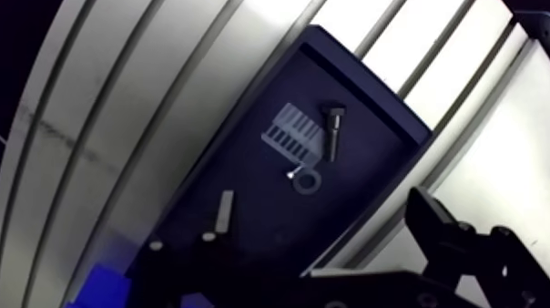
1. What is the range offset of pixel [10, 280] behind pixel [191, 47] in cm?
7.2 cm.
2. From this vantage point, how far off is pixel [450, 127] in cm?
28.5 cm.
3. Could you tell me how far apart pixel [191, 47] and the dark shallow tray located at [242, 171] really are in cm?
10.6 cm.
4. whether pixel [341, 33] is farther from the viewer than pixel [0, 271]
No.
